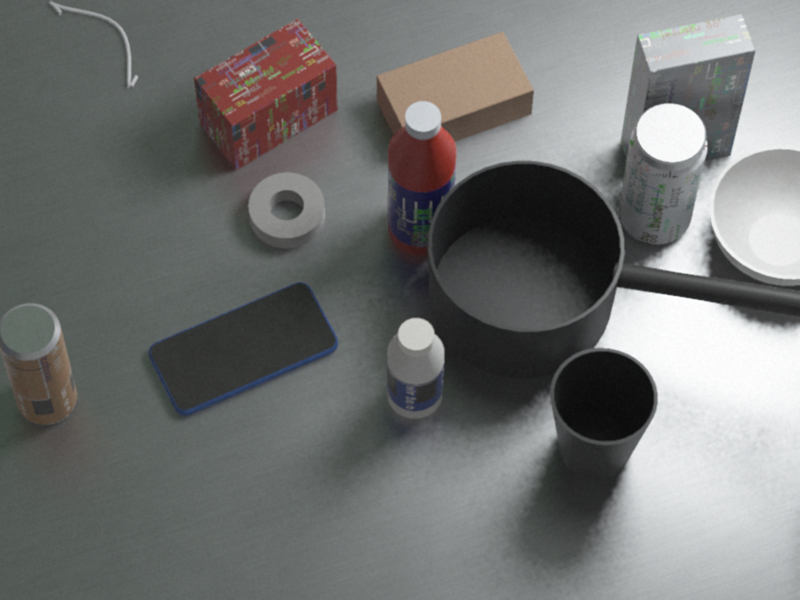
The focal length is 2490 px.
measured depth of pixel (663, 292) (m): 2.14
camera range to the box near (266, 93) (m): 2.25
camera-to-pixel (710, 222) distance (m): 2.28
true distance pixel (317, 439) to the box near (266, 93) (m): 0.32
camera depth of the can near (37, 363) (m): 2.07
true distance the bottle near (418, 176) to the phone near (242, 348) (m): 0.22
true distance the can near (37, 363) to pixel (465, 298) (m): 0.40
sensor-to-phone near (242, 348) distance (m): 2.21
